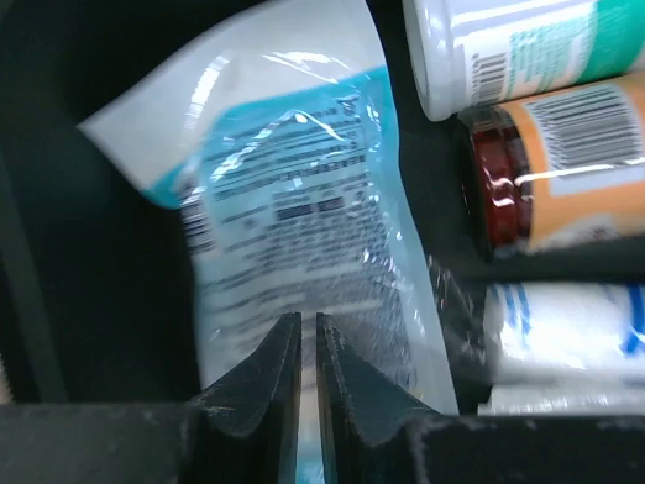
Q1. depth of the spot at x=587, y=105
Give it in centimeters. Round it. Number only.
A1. 12

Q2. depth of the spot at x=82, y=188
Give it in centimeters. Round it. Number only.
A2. 14

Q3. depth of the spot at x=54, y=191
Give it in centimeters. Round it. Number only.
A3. 13

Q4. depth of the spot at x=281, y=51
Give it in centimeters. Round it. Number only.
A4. 14

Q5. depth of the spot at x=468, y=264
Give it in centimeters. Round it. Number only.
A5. 16

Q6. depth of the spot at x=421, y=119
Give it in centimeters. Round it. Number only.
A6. 16

